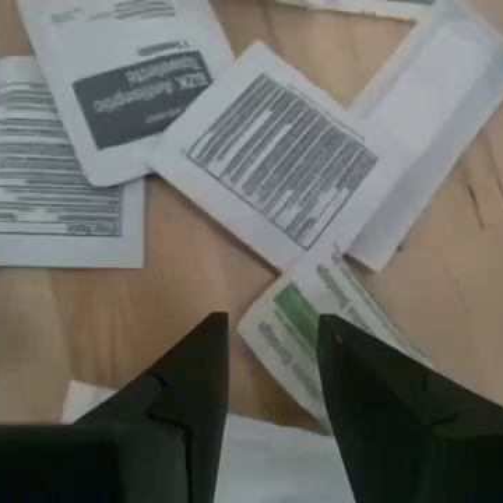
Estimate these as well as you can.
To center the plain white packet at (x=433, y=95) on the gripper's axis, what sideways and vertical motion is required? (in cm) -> Right 4.4 cm, up 5.1 cm
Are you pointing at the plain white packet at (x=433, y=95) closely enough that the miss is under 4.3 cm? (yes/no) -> No
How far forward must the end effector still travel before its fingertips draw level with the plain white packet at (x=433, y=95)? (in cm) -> 4.2 cm
